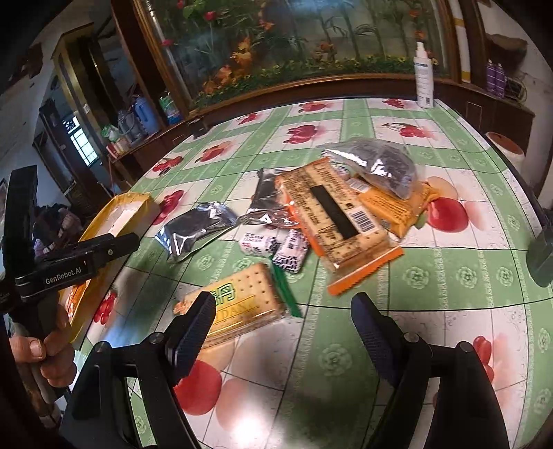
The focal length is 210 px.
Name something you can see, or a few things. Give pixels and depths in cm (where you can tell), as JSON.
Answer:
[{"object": "yellow cracker pack", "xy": [238, 301], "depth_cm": 15.3}, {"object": "dark clear bag", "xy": [384, 166]}, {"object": "white spray bottle", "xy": [424, 83], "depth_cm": 30.9}, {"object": "orange cracker pack", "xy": [339, 221], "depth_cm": 16.5}]

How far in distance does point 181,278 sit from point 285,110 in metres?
0.505

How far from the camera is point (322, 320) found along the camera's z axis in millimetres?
145

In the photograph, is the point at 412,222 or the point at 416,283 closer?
the point at 416,283

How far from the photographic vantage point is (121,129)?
47.87 inches

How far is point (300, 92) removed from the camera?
1.004 metres

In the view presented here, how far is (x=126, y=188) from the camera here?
6.166 feet

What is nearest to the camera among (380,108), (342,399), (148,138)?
(342,399)

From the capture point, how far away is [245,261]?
0.202m

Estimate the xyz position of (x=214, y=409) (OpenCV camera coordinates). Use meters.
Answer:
(-0.051, 0.128, 0.114)

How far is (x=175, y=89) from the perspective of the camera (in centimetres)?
109.4

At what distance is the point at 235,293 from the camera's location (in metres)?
0.158

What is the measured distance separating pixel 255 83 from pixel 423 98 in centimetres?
107.1

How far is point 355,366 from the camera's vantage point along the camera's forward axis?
0.116 metres

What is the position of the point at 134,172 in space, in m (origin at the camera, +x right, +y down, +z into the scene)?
(-1.536, -0.680, 1.746)

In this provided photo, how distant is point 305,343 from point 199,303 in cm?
8.2

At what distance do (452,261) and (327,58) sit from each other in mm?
1271

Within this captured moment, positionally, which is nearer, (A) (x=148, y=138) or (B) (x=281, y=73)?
(B) (x=281, y=73)
